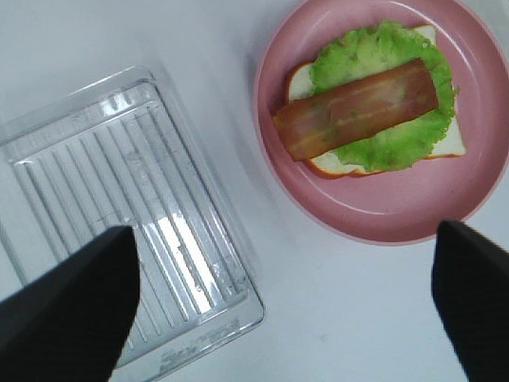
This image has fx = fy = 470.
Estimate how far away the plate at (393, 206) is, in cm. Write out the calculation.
True size ≈ 20.3 cm
Edge pixels: (272, 171), (497, 46)
Size in pixels = √((497 − 272)² + (171 − 46)²) = 257 px
Depth = focal length × true size / size in pixels = 470 × 20.3 / 257 = 37.1 cm
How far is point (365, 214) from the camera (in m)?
0.376
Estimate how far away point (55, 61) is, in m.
0.364
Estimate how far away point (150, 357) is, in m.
0.356
